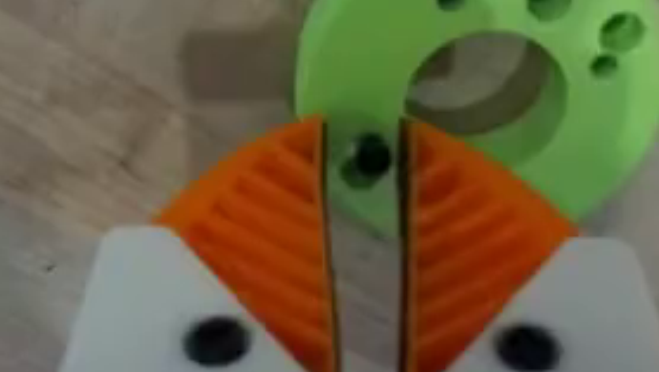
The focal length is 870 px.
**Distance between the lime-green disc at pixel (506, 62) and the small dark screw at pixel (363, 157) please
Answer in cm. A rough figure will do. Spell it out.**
Four centimetres

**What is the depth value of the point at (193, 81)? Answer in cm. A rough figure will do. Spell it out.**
Twenty-one centimetres

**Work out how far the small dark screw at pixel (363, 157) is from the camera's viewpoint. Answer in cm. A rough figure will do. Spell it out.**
Twenty-one centimetres

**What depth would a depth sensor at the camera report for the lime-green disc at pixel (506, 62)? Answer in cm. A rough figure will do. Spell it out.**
Twenty-one centimetres

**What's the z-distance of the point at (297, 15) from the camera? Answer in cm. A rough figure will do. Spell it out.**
Twenty-one centimetres

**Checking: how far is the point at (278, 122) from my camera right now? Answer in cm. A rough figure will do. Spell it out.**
Twenty-two centimetres

